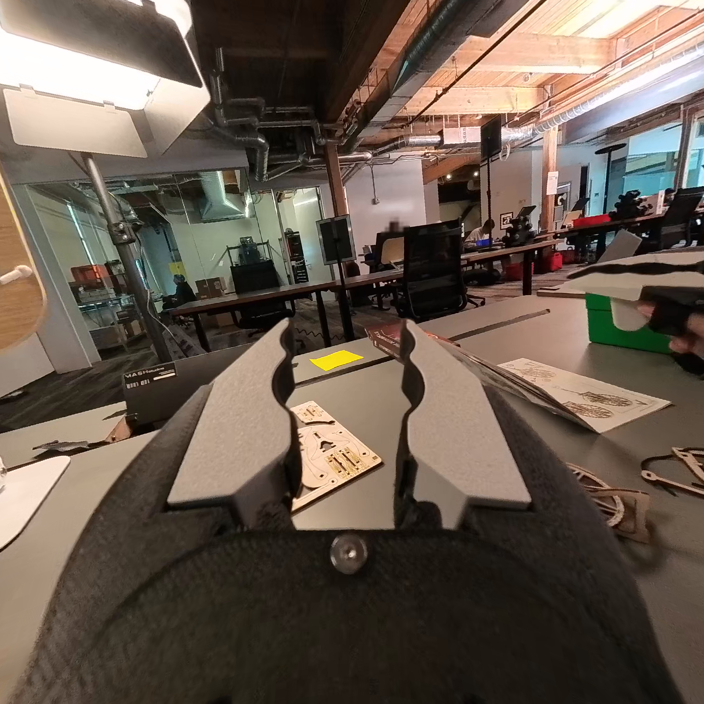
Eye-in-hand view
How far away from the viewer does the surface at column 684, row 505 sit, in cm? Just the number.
17.8
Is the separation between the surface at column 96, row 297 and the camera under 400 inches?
yes
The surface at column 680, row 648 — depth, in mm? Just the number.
121
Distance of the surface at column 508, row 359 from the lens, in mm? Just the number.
427
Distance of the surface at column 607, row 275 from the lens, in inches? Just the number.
11.2
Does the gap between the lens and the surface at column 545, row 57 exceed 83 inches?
yes
